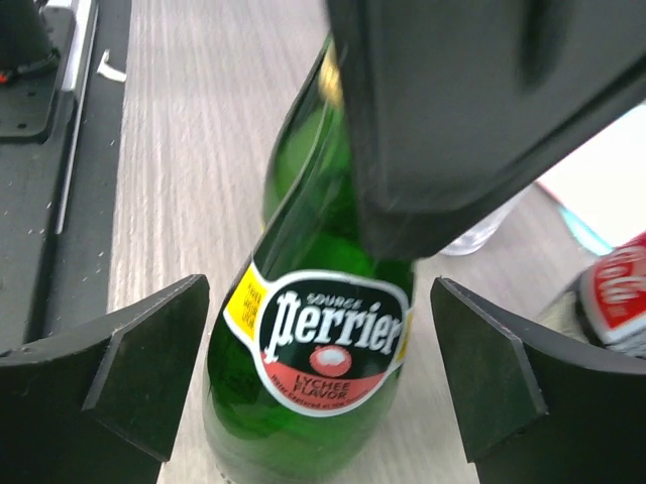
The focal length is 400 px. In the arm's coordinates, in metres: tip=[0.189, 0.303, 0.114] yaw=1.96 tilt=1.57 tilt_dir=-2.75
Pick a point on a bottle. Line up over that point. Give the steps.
Bottle: at (308, 345)
Going straight down, the gripper lands at: (286, 381)
Gap right in the image ≈ -0.007 m, after correcting for the viewing angle (in raw pixels, the point is right of the landing spot)
Gap up in the image ≈ -0.039 m, after correcting for the viewing angle (in raw pixels, the point is above the landing spot)
Image right, in the arm's axes = (cos(yaw), sin(yaw)) = (cos(1.96), sin(1.96)) = (-0.379, 0.925)
Image up, in the arm's axes = (-sin(yaw), cos(yaw)) = (-0.925, -0.379)
Move = gap right × image right + gap up × image up = -0.007 × (-0.379, 0.925) + (-0.039) × (-0.925, -0.379) = (0.039, 0.008) m
Goal = tip + move = (0.189, 0.303) + (0.039, 0.008) = (0.228, 0.311) m
Distance to move = √(0.039² + 0.008²) = 0.040 m
Lined up to begin with (within 0.02 m)? 0.040 ≥ 0.02, so no
